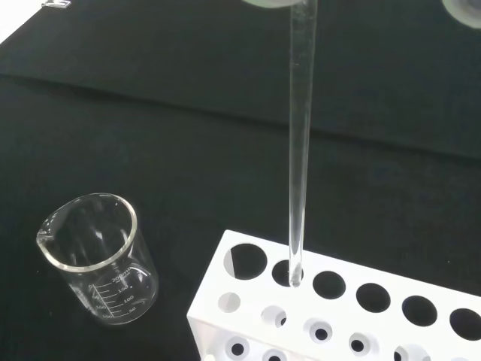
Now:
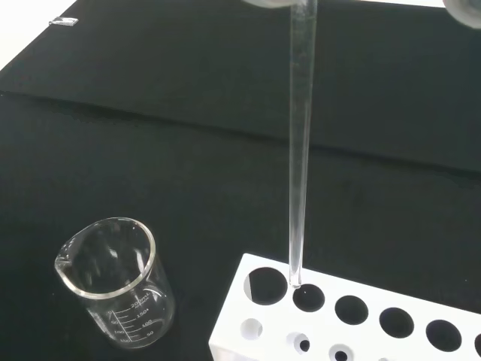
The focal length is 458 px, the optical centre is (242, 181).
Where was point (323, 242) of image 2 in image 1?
[308, 223]
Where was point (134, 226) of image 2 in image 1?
[116, 202]
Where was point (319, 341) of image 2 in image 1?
[295, 315]
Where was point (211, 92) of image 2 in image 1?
[202, 76]
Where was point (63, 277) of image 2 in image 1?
[45, 252]
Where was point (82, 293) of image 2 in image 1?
[64, 267]
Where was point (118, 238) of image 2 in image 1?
[101, 215]
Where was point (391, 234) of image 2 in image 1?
[376, 216]
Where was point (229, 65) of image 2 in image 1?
[221, 49]
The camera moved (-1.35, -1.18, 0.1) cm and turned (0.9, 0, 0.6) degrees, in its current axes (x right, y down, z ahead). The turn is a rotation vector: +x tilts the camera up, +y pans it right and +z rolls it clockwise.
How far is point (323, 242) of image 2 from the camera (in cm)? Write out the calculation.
Same point in image 1: (308, 223)
Lens distortion: small
Without the rotation = (308, 223) rotated by (-0.9, 0, -0.6) degrees = (309, 230)
Disparity in x = 309 - 323 = -14 px
Pixels from centre = 309 - 242 = 67 px
Depth = (focal length * move right - pixels from centre * move ahead) / disparity = (458 * (-1.35) - 67 * 0.1) / (-14) = (-618.3 - 6.7) / (-14) = -625 / (-14) = 44.6 cm
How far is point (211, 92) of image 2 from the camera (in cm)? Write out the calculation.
Same point in image 1: (202, 76)
Lens distortion: small
Without the rotation = (202, 76) rotated by (-0.9, 0, -0.6) degrees = (201, 84)
Disparity in x = 201 - 211 = -10 px
Pixels from centre = 201 - 242 = -41 px
Depth = (focal length * move right - pixels from centre * move ahead) / disparity = (458 * (-1.35) - (-41) * 0.1) / (-10) = (-618.3 - (-4.1)) / (-10) = -614.2 / (-10) = 61.4 cm
